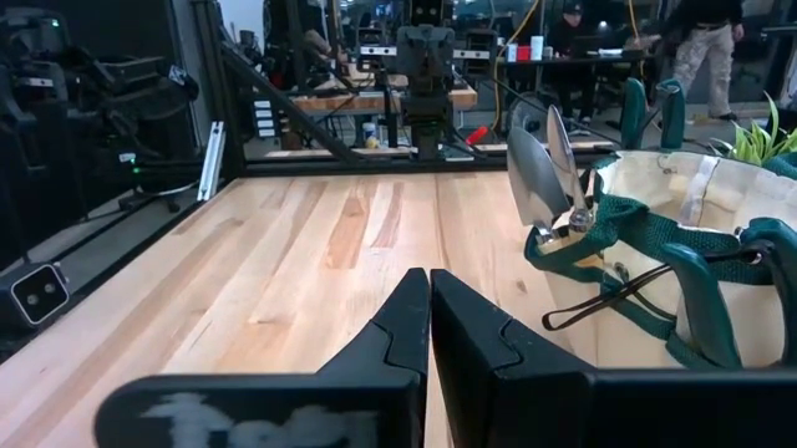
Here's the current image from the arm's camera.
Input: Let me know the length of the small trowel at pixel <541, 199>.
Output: 72 mm
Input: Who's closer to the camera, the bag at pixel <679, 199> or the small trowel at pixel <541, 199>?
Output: The small trowel
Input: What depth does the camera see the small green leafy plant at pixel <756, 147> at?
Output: 294 mm
